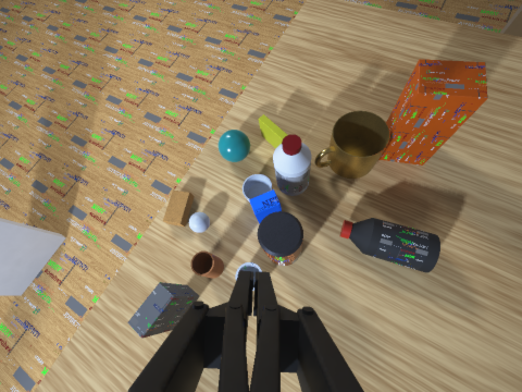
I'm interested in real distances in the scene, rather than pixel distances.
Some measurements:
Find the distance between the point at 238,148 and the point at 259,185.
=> 85 mm
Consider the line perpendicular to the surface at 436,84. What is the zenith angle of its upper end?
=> 0 degrees
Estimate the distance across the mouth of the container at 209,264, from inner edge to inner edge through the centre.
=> 35 mm
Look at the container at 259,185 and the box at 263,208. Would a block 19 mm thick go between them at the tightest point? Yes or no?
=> no
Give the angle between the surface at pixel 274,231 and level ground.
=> 0 degrees
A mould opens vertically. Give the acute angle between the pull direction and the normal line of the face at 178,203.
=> 0 degrees
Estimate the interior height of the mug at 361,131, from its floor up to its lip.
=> 83 mm
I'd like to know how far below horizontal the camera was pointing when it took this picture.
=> 68 degrees
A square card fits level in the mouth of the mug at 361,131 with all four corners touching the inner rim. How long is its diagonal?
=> 92 mm
